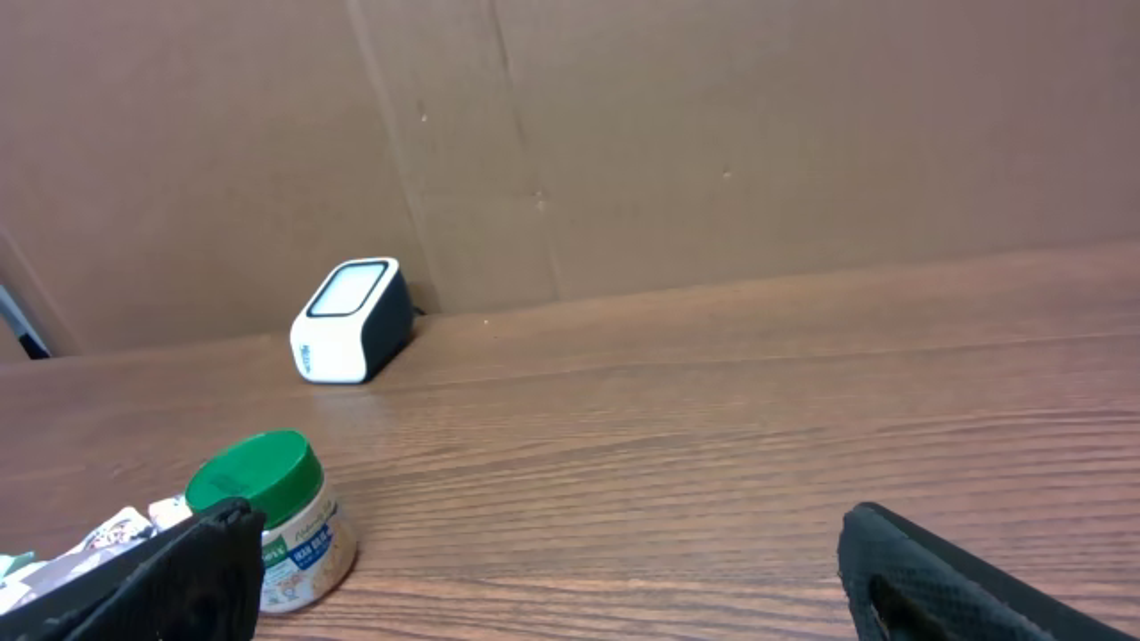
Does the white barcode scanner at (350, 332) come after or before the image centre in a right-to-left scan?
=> after
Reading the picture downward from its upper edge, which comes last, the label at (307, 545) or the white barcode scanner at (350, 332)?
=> the label
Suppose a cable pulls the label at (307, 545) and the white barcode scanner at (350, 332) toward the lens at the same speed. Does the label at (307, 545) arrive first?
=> yes
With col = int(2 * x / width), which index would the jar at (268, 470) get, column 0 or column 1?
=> column 0
